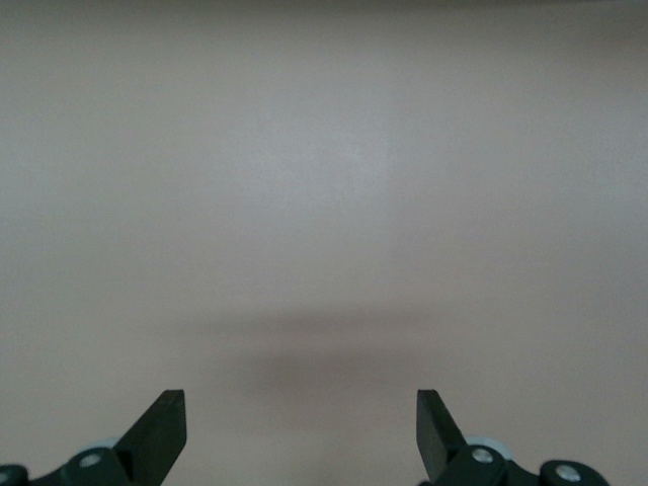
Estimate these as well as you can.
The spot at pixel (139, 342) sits 605 mm from the camera.
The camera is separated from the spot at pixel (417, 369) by 615 mm.
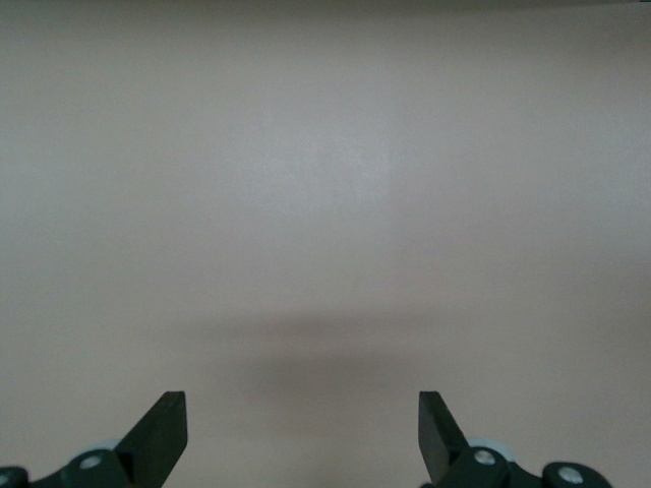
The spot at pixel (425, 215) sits 600 mm from the camera.
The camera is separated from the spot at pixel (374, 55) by 584 mm.
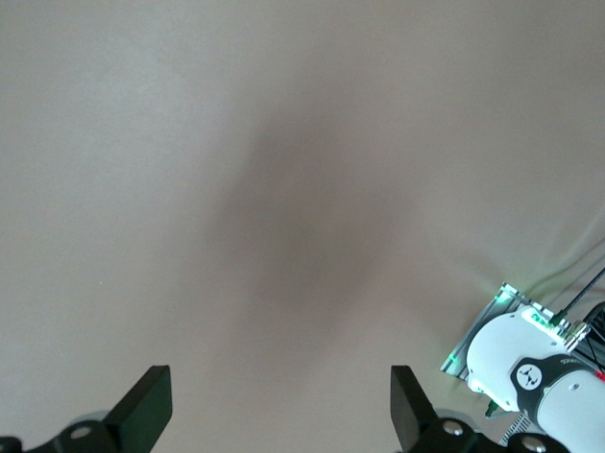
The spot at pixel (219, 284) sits 505 mm from the camera.
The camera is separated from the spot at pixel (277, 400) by 584 mm.
